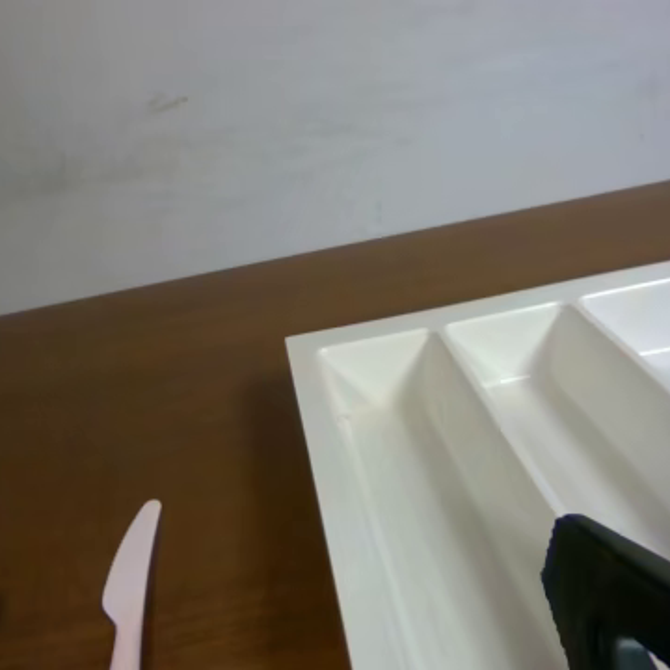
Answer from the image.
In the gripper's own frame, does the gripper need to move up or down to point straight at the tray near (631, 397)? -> down
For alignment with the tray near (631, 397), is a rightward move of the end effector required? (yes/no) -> Yes
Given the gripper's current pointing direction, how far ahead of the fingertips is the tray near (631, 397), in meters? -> 0.196
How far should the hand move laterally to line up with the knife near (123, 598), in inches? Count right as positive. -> -2.7
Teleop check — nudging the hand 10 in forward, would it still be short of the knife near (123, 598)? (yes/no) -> No
